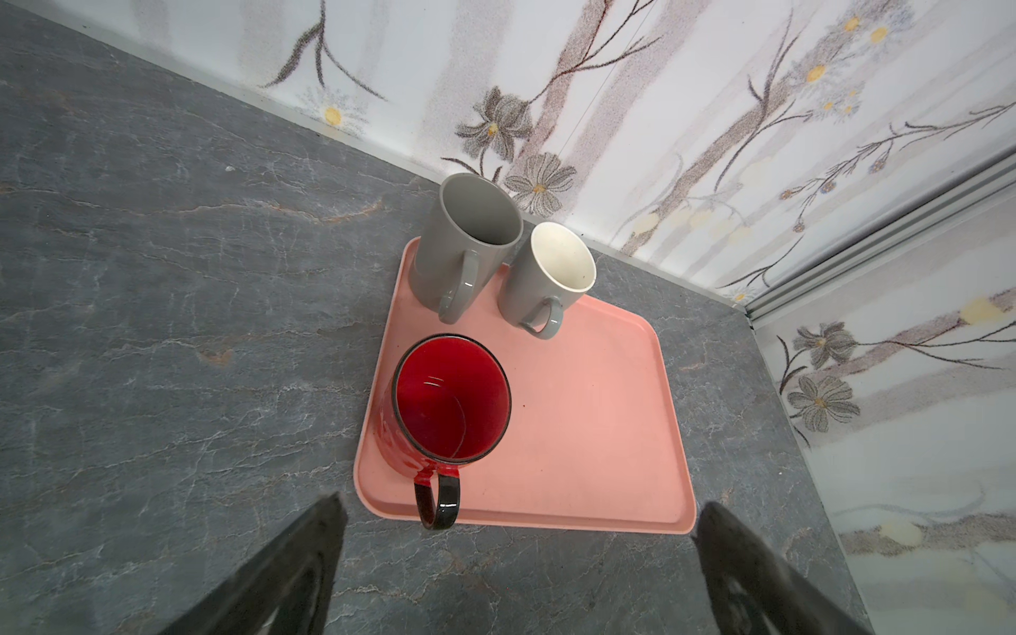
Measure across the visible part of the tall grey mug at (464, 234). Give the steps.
Physical size ≈ 13.1 cm
Edges: (420, 301), (497, 186)
Apparent size = √((497 − 420)² + (301 − 186)²) = 138 px
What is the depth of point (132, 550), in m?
0.20
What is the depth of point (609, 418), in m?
0.43
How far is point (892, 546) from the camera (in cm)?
55.8
